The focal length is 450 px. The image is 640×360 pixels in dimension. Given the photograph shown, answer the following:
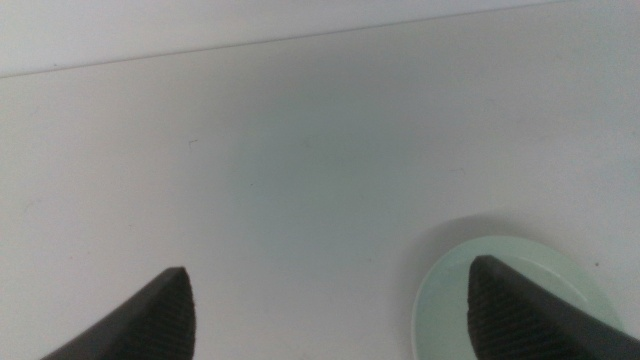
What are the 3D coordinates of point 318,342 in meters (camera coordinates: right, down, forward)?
(-0.005, 0.134, 0.378)

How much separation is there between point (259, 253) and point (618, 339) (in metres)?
0.356

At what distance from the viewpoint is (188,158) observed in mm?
457

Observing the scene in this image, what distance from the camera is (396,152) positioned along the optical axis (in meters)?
0.488

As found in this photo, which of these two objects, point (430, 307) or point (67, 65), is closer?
point (430, 307)

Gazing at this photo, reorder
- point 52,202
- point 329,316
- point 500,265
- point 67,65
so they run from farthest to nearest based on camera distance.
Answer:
point 67,65 → point 52,202 → point 329,316 → point 500,265

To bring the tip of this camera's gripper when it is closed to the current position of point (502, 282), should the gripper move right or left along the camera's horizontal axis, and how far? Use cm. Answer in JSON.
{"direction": "right", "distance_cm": 3.5}

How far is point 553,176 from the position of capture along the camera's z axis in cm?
49.5

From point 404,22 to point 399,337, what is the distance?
1.301ft

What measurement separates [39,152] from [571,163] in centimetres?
55.7

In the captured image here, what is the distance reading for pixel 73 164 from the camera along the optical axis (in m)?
0.440

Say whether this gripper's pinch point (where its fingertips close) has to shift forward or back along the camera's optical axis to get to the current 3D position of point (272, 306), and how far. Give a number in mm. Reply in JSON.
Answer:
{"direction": "forward", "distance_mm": 270}

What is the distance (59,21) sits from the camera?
0.435m

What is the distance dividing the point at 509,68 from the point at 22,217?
1.831ft

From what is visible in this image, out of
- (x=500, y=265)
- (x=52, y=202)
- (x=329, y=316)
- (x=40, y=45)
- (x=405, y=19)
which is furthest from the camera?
(x=405, y=19)

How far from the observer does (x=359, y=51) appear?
1.828 feet

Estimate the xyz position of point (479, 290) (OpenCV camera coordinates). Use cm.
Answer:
(3.8, 2.6, 11.1)

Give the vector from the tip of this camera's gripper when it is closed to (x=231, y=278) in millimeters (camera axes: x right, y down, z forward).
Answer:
(-86, 56, 279)

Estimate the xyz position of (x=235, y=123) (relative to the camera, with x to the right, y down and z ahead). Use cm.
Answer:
(-9.6, -6.3, 48.5)

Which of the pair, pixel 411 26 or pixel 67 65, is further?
pixel 411 26

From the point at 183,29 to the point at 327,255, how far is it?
0.283m

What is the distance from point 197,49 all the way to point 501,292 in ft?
1.597

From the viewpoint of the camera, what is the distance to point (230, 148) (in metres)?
0.469

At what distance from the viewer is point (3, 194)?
417 millimetres

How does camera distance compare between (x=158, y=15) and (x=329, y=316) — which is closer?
(x=329, y=316)

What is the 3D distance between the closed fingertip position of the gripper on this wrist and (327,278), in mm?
295

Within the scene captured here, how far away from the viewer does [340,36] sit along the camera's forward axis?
564 millimetres
